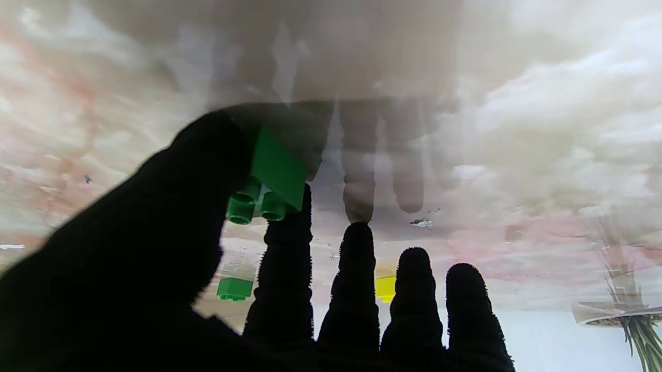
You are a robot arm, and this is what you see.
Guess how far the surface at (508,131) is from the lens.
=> About 9.6 cm.
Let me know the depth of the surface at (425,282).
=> Depth: 13.9 cm.
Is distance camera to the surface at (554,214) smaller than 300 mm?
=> Yes
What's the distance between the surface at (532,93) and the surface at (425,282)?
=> They're about 9.4 cm apart.
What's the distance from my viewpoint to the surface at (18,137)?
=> Approximately 11.2 cm.
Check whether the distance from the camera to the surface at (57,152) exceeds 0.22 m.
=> No
